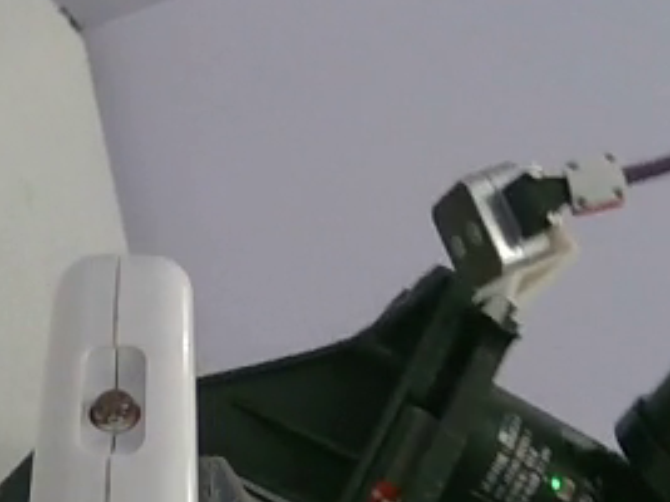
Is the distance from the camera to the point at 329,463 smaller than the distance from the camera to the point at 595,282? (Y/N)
Y
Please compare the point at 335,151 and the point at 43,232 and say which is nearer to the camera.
Checking the point at 335,151 against the point at 43,232, the one with less depth is the point at 43,232.
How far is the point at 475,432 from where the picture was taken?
In camera coordinates, the point at 475,432 has a depth of 34.1 centimeters.
